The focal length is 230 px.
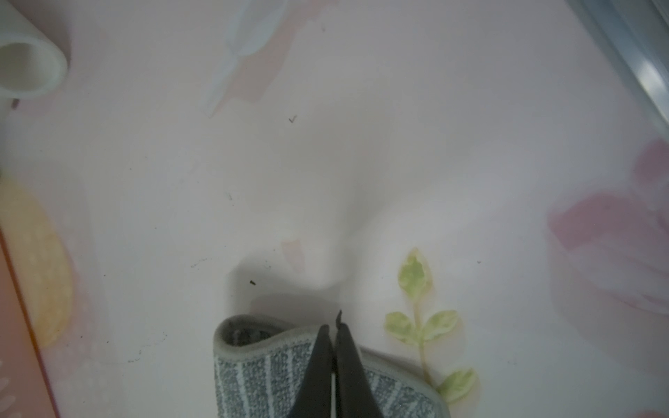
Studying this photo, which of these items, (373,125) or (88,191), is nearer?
(373,125)

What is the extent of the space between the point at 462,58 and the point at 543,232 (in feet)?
0.291

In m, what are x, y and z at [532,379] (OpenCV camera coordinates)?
(0.116, 0.092, 0.134)

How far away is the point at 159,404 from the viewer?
17.8 cm

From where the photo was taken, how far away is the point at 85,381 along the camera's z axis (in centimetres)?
18.4

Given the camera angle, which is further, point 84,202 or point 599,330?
point 84,202

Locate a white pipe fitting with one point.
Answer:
[29,61]

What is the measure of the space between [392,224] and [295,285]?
67mm

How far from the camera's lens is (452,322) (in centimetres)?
13.4

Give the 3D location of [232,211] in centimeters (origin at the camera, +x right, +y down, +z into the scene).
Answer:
(-5.8, 0.3, 13.7)

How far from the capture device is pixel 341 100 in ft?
0.385

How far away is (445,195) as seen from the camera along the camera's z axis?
0.120 meters

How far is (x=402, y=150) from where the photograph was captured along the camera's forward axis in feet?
0.388

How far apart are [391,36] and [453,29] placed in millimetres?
28

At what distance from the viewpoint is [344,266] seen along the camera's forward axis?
135 mm

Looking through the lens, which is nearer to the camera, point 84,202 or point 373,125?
point 373,125

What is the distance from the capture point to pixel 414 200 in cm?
12.3

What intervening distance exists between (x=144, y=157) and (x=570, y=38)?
22.1 centimetres
